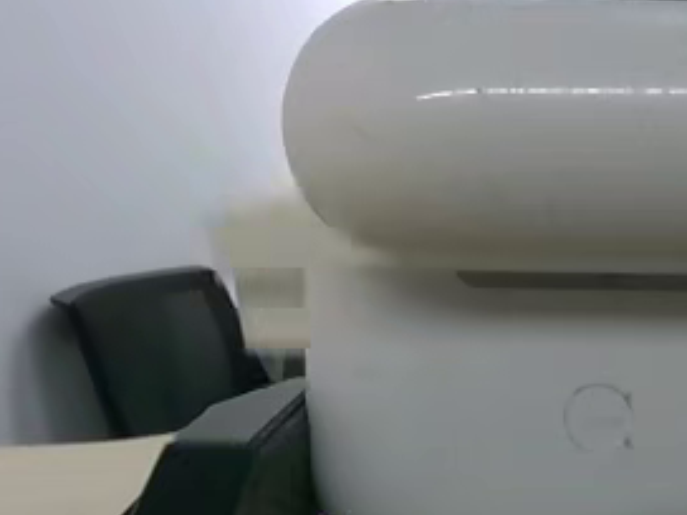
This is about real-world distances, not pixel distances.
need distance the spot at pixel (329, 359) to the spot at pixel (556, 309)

Approx. 0.8 inches.

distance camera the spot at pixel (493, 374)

Approx. 3.3 inches.

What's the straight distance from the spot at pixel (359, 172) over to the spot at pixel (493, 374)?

Approx. 0.8 inches.

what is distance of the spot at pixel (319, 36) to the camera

Approx. 3.3 inches.

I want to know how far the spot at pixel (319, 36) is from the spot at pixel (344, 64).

Approx. 0.2 inches.

